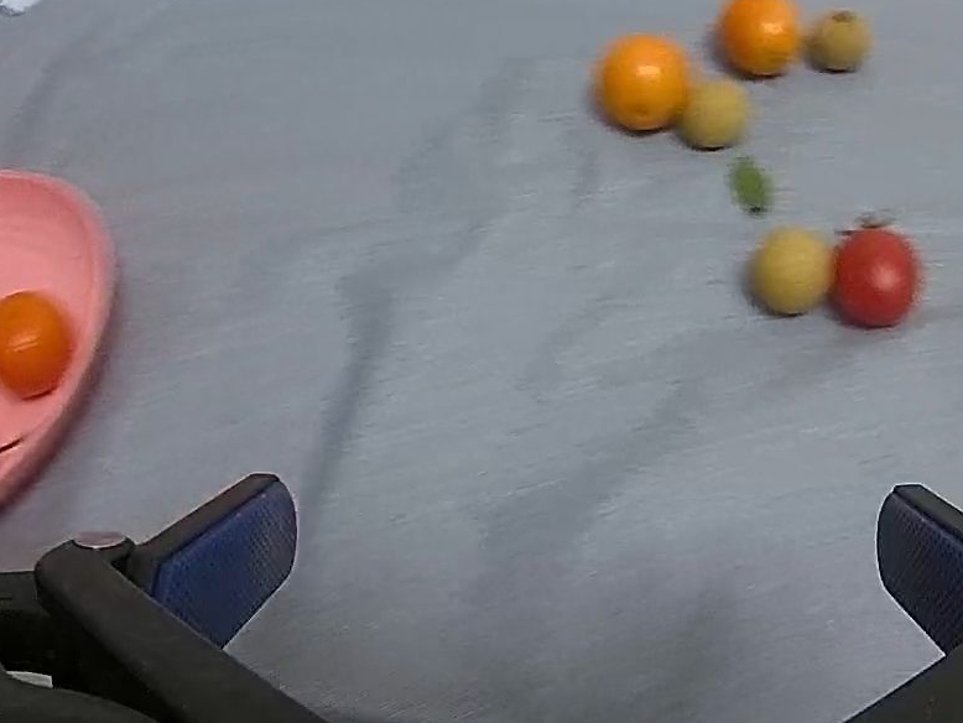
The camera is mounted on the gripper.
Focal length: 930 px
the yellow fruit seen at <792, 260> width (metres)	0.03
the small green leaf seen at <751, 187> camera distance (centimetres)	35
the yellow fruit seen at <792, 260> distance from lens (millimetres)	300
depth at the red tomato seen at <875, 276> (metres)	0.29
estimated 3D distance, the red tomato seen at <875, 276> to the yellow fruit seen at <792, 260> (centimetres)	3
